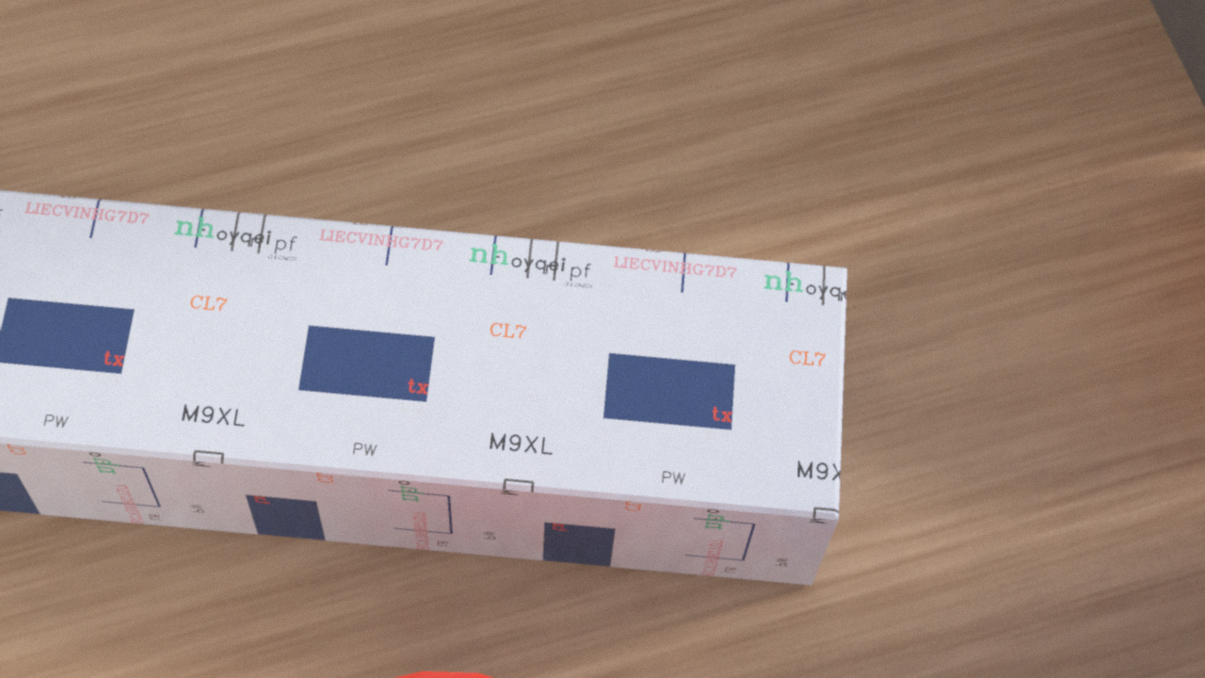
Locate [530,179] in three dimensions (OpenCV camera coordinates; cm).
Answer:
(-1.4, -3.1, 39.9)

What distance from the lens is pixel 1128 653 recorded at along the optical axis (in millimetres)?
363

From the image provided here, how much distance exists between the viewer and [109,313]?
345 mm

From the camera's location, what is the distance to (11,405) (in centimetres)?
33.7

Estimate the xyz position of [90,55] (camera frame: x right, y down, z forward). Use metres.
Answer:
(-0.102, -0.056, 0.408)

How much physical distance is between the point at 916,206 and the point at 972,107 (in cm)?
2.6

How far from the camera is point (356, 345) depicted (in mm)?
345

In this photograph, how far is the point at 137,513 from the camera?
14.18 inches

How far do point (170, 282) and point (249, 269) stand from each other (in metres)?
0.013

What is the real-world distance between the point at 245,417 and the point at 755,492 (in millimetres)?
85

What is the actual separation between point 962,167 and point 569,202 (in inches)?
3.08

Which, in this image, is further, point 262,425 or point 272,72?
point 272,72

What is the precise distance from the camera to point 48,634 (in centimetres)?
35.6

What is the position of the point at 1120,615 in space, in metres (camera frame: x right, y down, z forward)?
(0.093, 0.049, 0.366)

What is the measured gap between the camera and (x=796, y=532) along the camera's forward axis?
13.46 inches

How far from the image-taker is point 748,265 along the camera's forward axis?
354 mm

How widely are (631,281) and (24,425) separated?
4.09 inches

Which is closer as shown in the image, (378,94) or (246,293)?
(246,293)

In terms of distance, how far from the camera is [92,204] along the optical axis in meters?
0.354

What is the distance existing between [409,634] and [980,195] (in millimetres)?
141

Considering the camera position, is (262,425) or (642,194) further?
(642,194)
